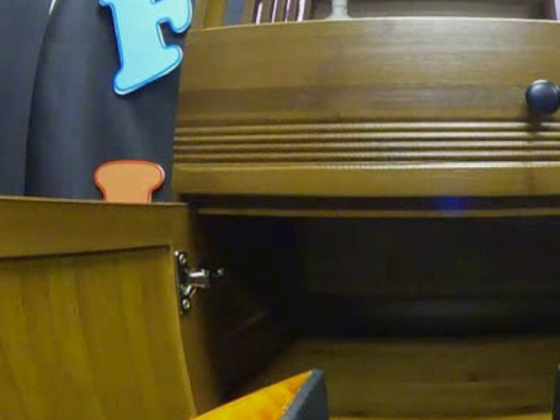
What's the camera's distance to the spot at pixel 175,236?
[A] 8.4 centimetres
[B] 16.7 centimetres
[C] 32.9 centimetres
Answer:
C
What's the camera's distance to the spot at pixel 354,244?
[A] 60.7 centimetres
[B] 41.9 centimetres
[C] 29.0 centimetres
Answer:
A
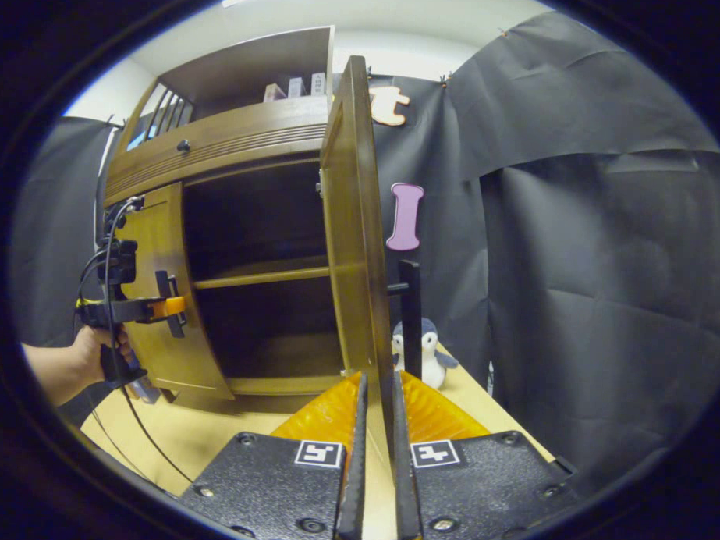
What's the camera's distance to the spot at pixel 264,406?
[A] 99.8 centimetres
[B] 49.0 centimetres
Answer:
B
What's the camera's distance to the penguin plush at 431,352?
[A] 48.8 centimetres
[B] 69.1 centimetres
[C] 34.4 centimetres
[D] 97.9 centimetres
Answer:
A
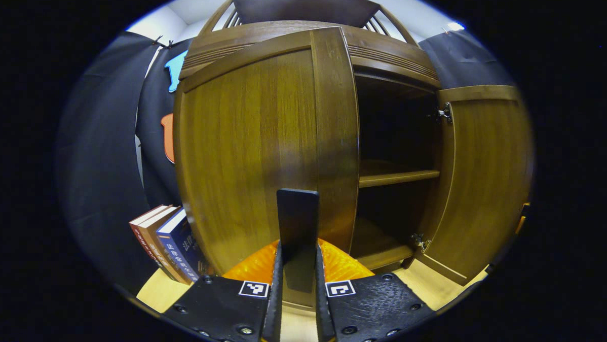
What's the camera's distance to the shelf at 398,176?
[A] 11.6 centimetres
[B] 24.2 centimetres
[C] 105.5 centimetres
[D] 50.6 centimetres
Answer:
B
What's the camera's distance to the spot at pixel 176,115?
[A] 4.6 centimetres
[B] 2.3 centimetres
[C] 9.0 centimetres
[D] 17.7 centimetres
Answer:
D
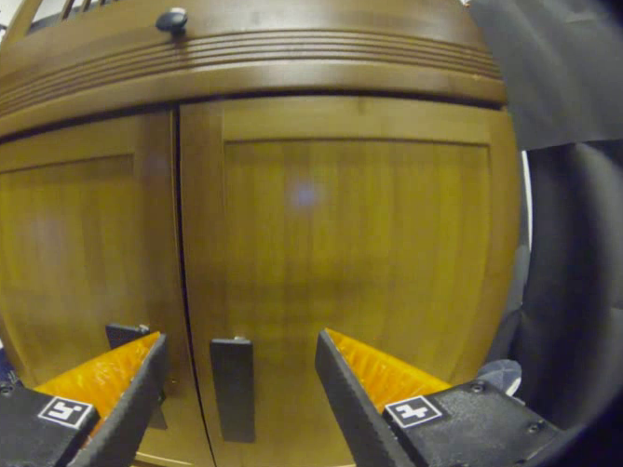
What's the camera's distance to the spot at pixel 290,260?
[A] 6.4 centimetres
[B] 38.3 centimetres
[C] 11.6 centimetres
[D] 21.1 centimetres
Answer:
D
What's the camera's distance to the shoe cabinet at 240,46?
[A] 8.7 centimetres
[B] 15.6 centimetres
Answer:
B
